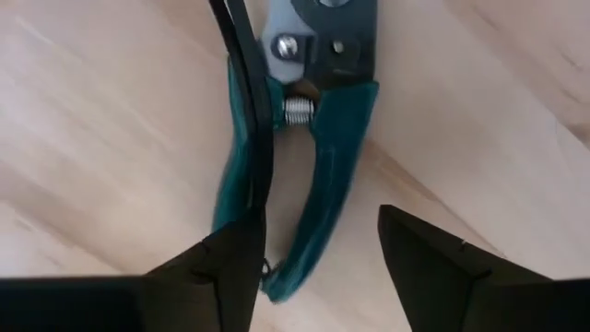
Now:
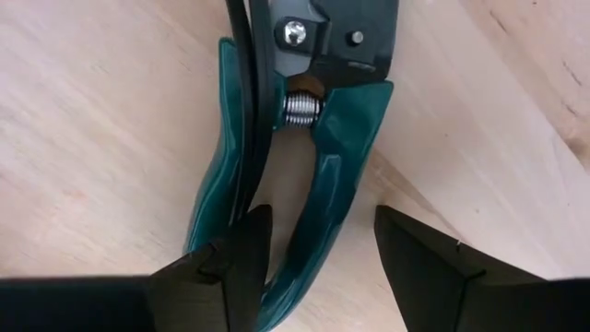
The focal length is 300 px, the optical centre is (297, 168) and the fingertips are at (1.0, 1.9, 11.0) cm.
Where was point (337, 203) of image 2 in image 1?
[334, 192]
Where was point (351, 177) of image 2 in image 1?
[346, 169]
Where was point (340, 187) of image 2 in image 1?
[336, 178]
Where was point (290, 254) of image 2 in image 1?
[297, 237]
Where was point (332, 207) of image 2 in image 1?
[329, 195]
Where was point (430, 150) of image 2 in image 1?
[425, 142]
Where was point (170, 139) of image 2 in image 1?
[195, 139]
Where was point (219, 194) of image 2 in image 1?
[236, 184]
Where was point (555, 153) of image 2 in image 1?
[558, 141]
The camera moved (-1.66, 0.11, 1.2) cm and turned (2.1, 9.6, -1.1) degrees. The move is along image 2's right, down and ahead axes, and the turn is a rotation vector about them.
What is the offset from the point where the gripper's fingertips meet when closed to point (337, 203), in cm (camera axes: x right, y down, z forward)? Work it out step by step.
Match in image 1: (334, 192)
Lens distortion: small
Without the rotation = (334, 192) rotated by (-2.1, -9.6, 1.1) degrees = (283, 203)
Shift in x = 283 - 337 = -54 px
Pixels from centre = 283 - 297 = -14 px
Depth = (focal length * move right - pixels from centre * move ahead) / shift = (300 * (-1.66) - (-14) * 1.2) / (-54) = (-498 - (-16.8)) / (-54) = -481.2 / (-54) = 8.9 cm
Right of the camera = (x - centre x) * depth / focal length = (337 - 297) * 8.9 / 300 = 1.2 cm
Down from the camera = (y - centre y) * depth / focal length = (203 - 168) * 8.9 / 300 = 1.0 cm
From the fingertips = (right, down, depth) - fingertips = (1.2, 1.0, 8.9) - (1.0, 1.9, 11.0) = (0.2, -0.9, -2.1) cm
Between the fingers? maybe
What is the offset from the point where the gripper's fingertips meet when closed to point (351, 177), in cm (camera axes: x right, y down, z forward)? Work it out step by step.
Match in image 1: (346, 169)
Lens distortion: small
Without the rotation = (346, 169) rotated by (-2.1, -9.6, 1.1) degrees = (295, 180)
Shift in x = 295 - 351 = -56 px
Pixels from centre = 295 - 297 = -2 px
Depth = (focal length * move right - pixels from centre * move ahead) / shift = (300 * (-1.66) - (-2) * 1.2) / (-56) = (-498 - (-2.4)) / (-56) = -495.6 / (-56) = 8.8 cm
Right of the camera = (x - centre x) * depth / focal length = (351 - 297) * 8.8 / 300 = 1.6 cm
Down from the camera = (y - centre y) * depth / focal length = (177 - 168) * 8.8 / 300 = 0.3 cm
From the fingertips = (right, down, depth) - fingertips = (1.6, 0.3, 8.8) - (1.0, 1.9, 11.0) = (0.6, -1.6, -2.2) cm
Between the fingers? no
